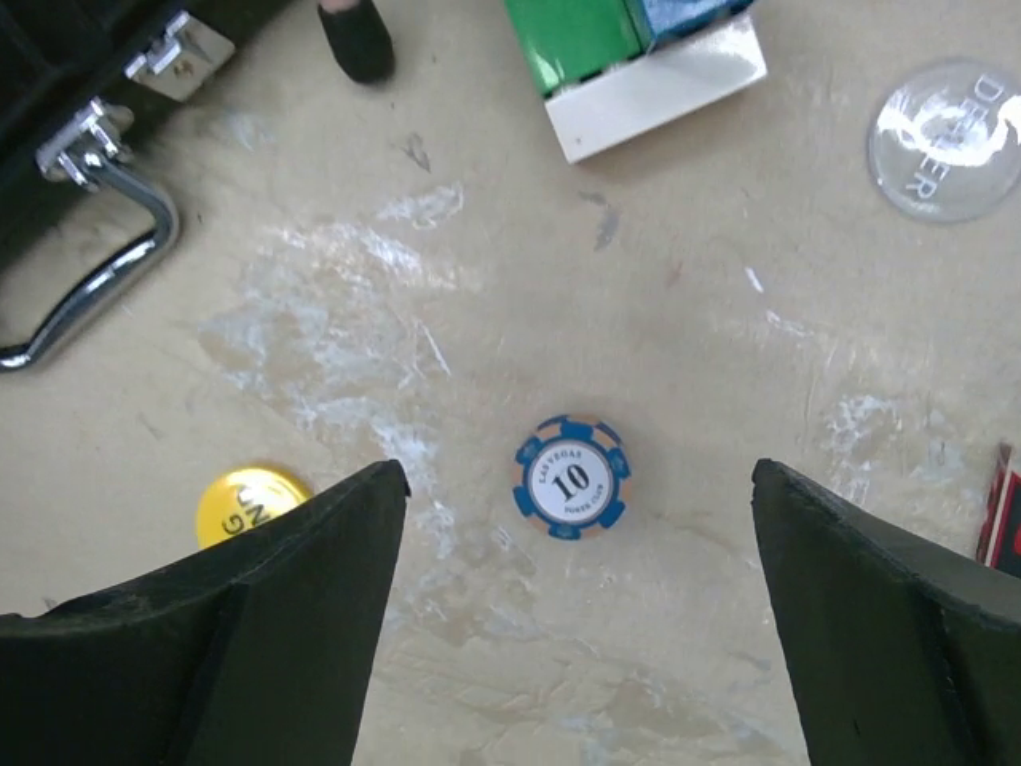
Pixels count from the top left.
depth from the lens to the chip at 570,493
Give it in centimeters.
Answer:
approx. 23.0 cm
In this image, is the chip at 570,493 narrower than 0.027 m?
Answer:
nope
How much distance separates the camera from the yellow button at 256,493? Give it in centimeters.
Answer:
approx. 25.9 cm
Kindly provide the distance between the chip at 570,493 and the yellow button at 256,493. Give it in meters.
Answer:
approx. 0.122 m
